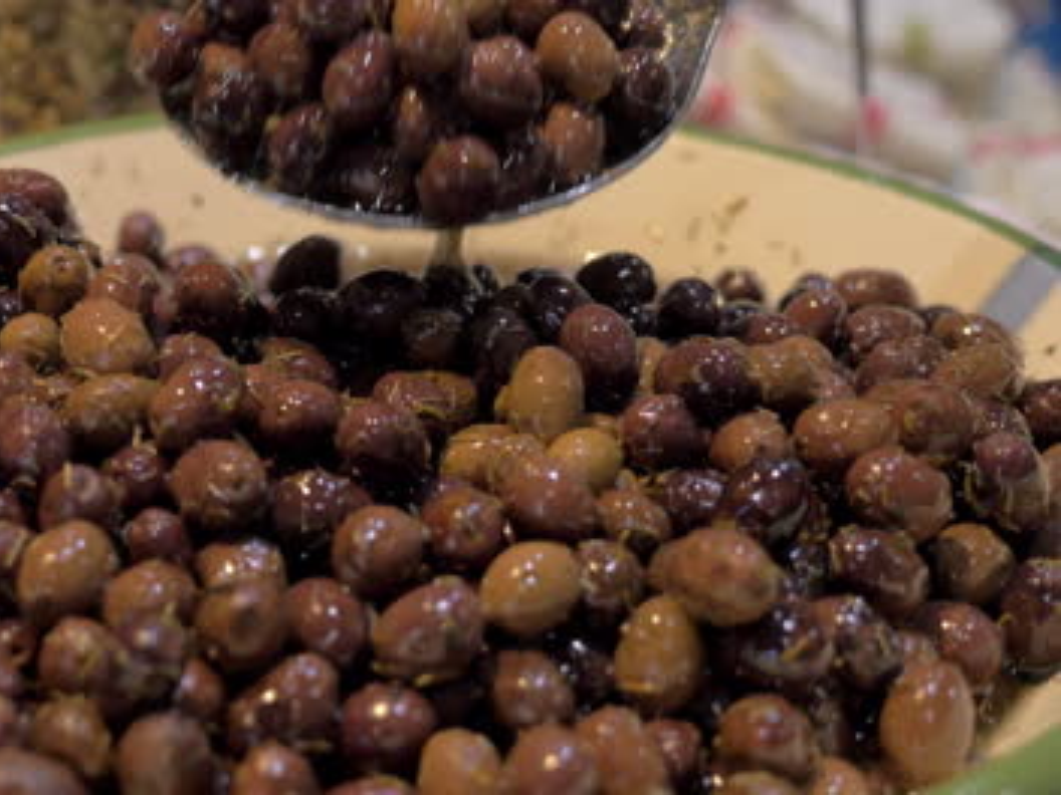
Query: the brown olive at pixel 718,576, width
In m, please.
Result: 0.016 metres
